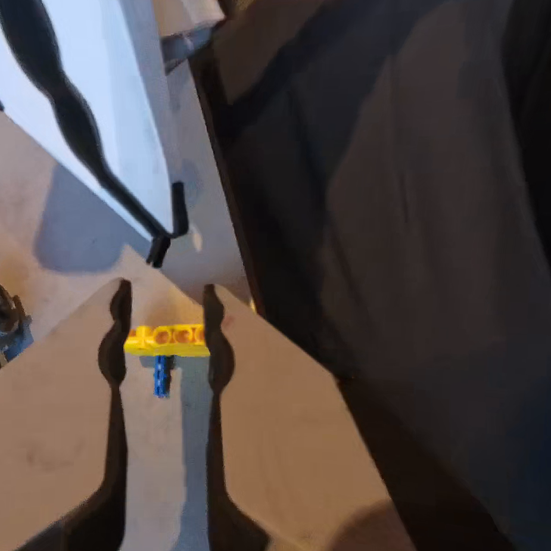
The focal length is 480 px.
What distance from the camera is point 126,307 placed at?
0.119 m

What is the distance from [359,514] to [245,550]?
0.057 feet

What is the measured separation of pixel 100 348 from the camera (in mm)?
96

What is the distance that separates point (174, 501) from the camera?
171 mm

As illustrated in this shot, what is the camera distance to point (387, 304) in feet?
0.895

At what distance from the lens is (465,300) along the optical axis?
0.259 metres

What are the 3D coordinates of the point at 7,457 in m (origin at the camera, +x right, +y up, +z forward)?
(-0.043, -0.029, 0.067)

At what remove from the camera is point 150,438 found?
18.0cm

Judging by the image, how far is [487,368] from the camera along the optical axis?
24.6 cm

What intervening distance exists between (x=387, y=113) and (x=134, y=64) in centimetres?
20.9

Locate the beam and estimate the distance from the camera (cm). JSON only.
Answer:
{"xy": [164, 337], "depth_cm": 17.1}

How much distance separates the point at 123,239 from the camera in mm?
211

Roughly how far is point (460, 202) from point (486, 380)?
0.089m

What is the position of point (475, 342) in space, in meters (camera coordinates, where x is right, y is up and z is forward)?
(0.090, -0.034, 0.252)
